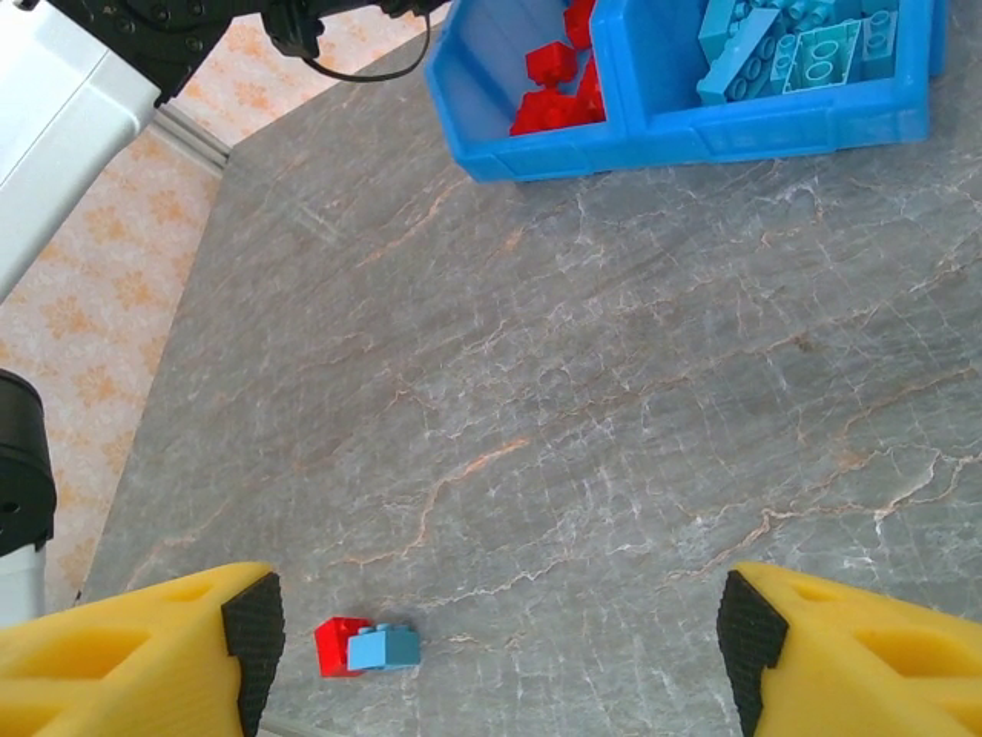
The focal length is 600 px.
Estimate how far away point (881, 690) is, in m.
0.057
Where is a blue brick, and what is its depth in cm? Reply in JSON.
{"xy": [881, 26], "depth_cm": 33.4}
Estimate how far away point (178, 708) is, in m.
0.065
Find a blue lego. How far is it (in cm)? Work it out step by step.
Location: (387, 645)
Opposite edges: (349, 647), (419, 647)
Size in the image = 419 - 349 = 70 px
Actual size ≈ 4.4 cm
Depth = focal length · actual size / size in the image = 600 · 4.4 / 70 = 37.7 cm
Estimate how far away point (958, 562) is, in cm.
24.9
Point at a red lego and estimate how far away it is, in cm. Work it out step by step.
Location: (332, 636)
Opposite edges: (344, 618), (344, 676)
Size in the image = 676 - 618 = 58 px
Actual size ≈ 3.5 cm
Depth = focal length · actual size / size in the image = 600 · 3.5 / 58 = 36.2 cm
